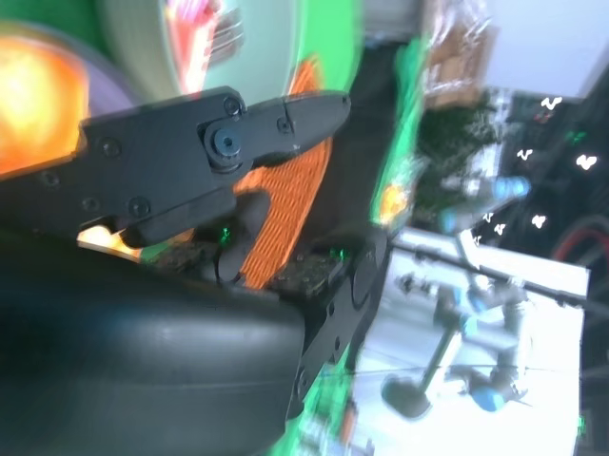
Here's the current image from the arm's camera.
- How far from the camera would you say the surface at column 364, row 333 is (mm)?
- 1387 mm
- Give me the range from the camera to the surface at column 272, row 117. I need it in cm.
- 9.5 cm
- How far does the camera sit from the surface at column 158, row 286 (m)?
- 0.063 m
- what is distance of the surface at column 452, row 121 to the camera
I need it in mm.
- 4316 mm
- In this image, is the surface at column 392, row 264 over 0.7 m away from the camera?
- yes
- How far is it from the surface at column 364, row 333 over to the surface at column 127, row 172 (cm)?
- 139.9 cm
